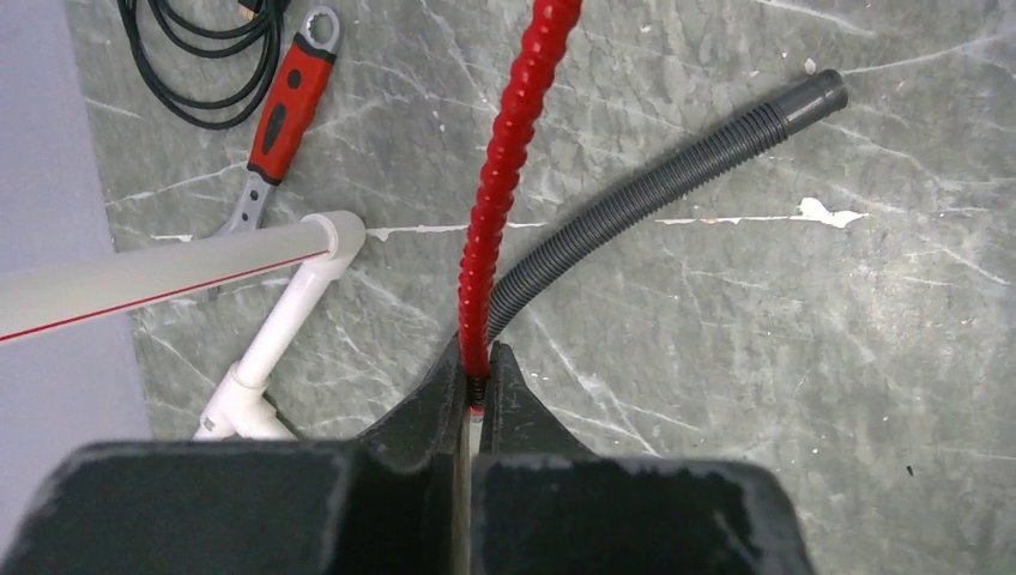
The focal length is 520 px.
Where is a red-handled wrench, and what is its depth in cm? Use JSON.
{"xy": [301, 78], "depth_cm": 37.0}
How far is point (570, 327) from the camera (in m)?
0.362
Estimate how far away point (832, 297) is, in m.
0.309
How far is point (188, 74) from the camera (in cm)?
41.4
